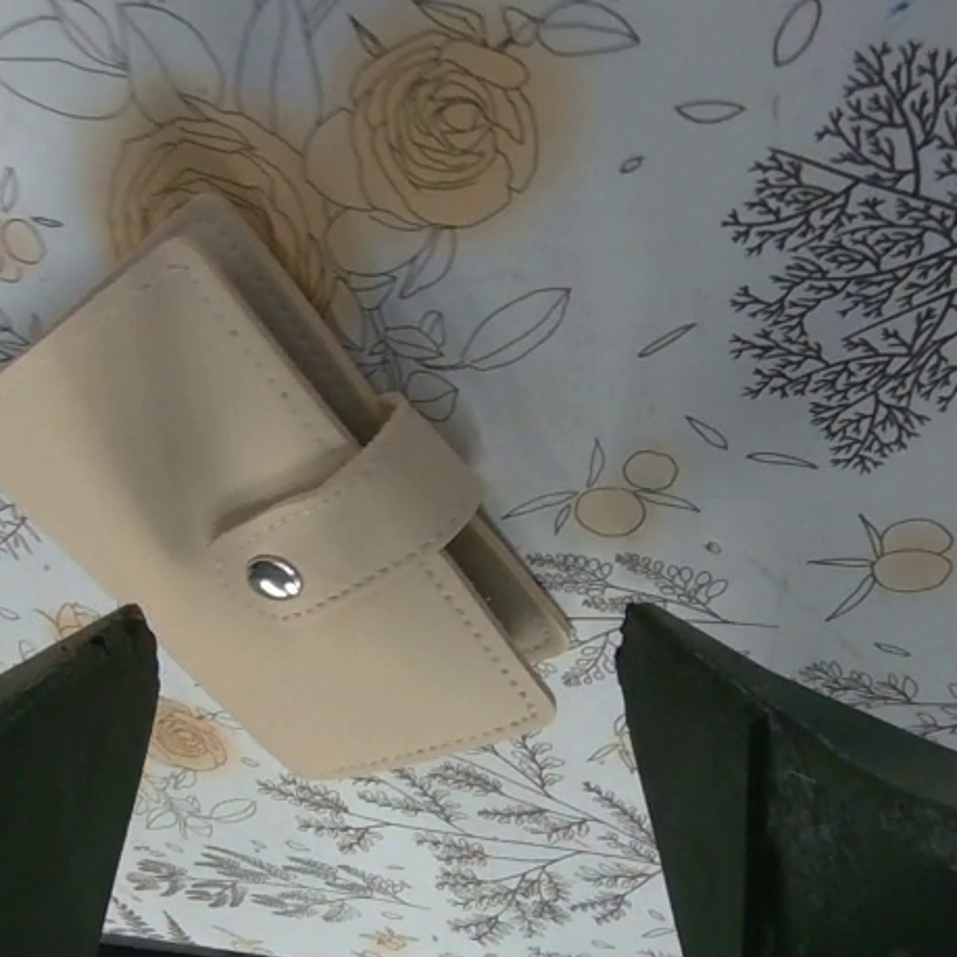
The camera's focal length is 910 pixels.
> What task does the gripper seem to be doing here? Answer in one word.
Grasping
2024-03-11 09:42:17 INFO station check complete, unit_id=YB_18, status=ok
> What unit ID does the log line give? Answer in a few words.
YB_18
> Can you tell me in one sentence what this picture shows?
A beige wallet-like case with a snap strap lies on a surface printed with flowers and plants, between two dark gripper fingers.
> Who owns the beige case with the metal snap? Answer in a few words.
Can't tell from the photo.
> Estimate how far the card holder located at (209, 470) sits to the left or right of the gripper tips. Report lengths in centimetres. Leave out the unit. Use signs: + is right.
-2.9
> If we only count the gripper's forward direction, how far is the card holder located at (209, 470) from the fingertips, in centimetres? Leave out the unit.
1.8
